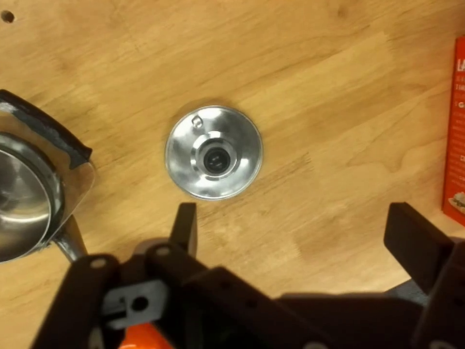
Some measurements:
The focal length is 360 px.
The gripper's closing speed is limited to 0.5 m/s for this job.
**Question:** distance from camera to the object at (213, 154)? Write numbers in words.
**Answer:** Thirty-five centimetres.

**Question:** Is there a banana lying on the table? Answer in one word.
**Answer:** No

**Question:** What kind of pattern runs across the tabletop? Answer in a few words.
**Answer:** Light brown wood grain

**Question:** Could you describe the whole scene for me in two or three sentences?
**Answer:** A round, shiny metal object with a dark center sits on a light wooden surface. Part of a metal pot and a clear item with a black edge are at the left, and a red box with pale lettering is at the right edge. The dark jaws of a gripper reach in from the bottom.

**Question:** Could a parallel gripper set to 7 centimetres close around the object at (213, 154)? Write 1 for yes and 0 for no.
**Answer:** 0

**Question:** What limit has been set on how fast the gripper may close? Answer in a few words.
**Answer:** 0.5 m/s

